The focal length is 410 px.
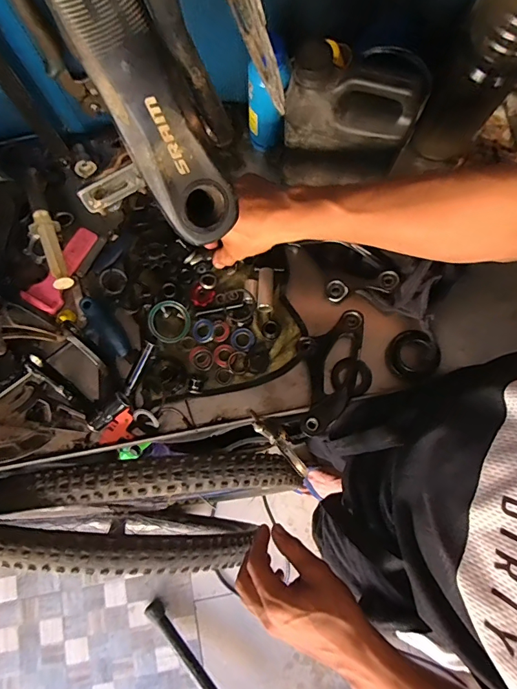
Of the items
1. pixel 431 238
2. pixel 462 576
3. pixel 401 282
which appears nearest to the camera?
pixel 462 576

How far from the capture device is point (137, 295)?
20.65 inches

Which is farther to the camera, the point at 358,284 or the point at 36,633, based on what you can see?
the point at 36,633

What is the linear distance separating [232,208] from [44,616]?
1.478 m

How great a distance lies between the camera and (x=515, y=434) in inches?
11.08

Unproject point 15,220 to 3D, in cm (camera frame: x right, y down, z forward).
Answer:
(-31.8, -16.2, 53.5)

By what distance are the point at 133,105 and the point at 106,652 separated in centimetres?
147.8

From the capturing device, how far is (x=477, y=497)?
288 mm

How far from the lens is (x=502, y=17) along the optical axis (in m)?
0.373

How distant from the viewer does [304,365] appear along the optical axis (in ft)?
1.683

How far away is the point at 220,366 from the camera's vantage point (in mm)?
510

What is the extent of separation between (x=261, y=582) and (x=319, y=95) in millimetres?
472

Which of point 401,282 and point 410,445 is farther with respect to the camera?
point 401,282

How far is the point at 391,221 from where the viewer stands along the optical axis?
38.2 centimetres

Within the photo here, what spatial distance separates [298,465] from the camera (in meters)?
0.525

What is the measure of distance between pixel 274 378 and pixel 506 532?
29.6 centimetres

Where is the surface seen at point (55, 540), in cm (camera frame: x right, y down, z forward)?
(-31.5, 30.5, 63.6)

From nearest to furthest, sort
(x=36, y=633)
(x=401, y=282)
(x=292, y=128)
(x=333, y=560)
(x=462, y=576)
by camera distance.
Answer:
(x=462, y=576), (x=292, y=128), (x=401, y=282), (x=333, y=560), (x=36, y=633)

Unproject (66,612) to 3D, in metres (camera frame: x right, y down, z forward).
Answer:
(-0.588, 0.819, 1.249)

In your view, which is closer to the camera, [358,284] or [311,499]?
[358,284]

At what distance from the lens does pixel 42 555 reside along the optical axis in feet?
2.057

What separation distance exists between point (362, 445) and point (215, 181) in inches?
13.94

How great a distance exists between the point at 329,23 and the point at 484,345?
16.52 inches
